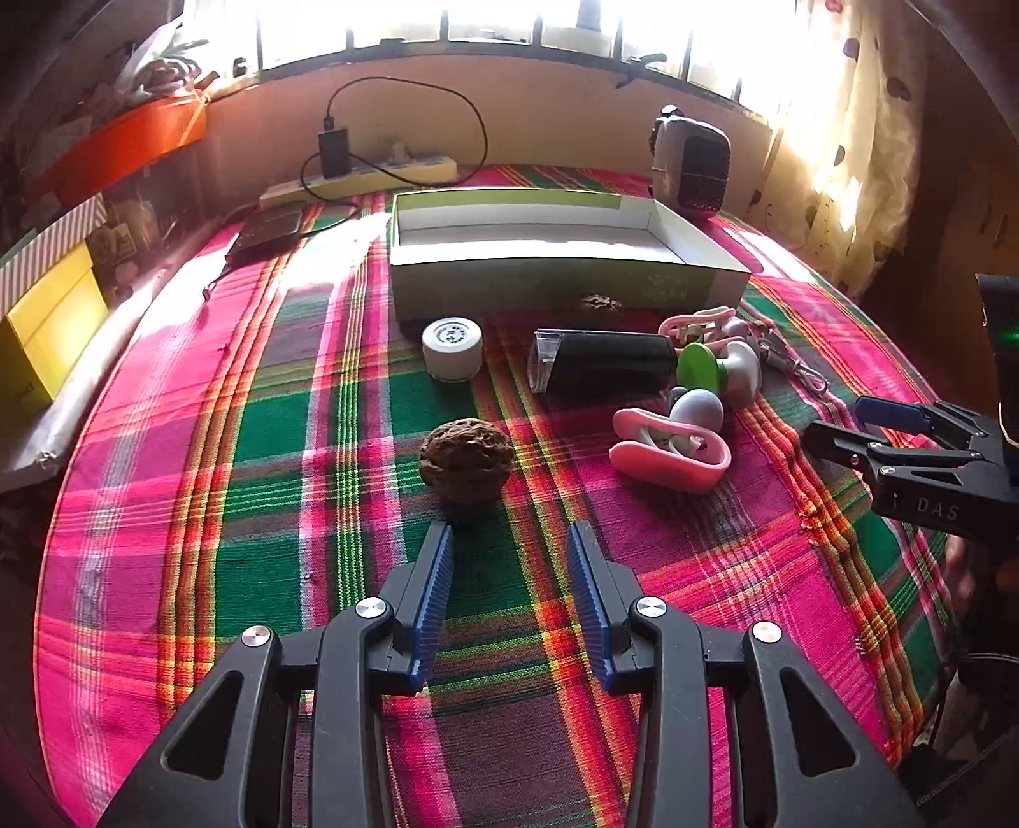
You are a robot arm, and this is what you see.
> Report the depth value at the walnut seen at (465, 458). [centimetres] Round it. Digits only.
12
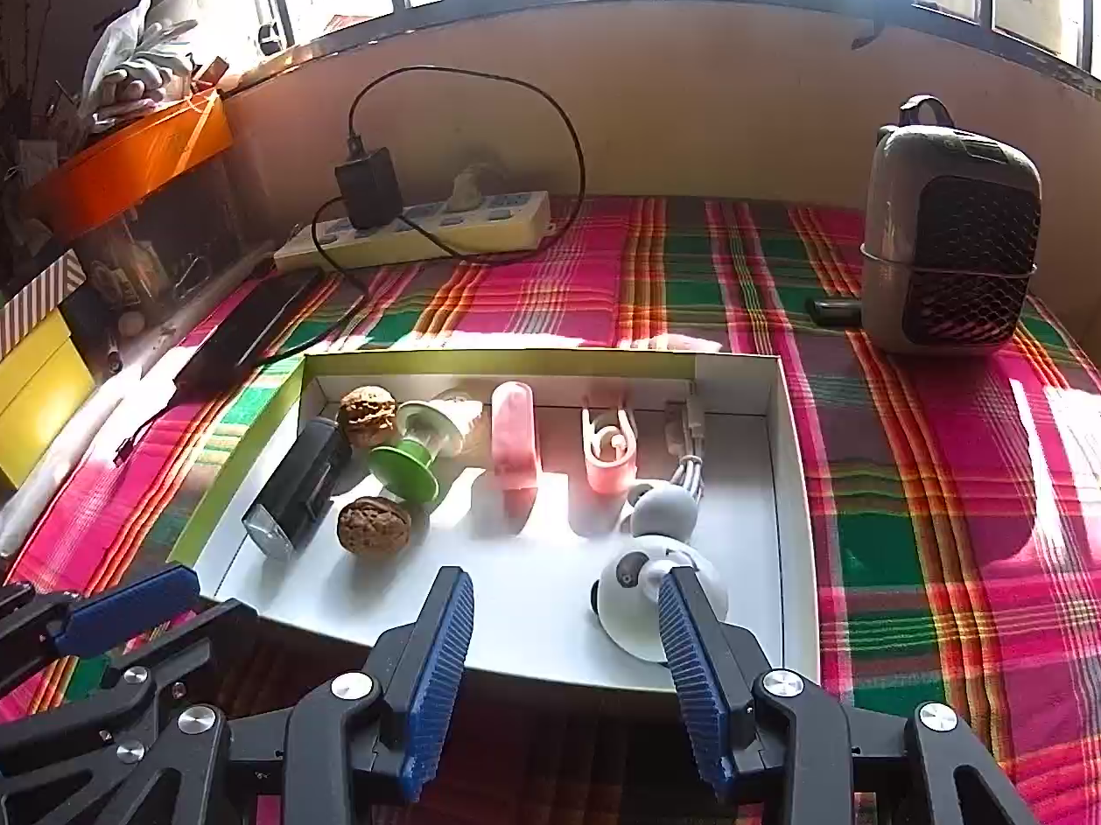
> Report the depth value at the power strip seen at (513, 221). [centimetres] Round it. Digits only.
39
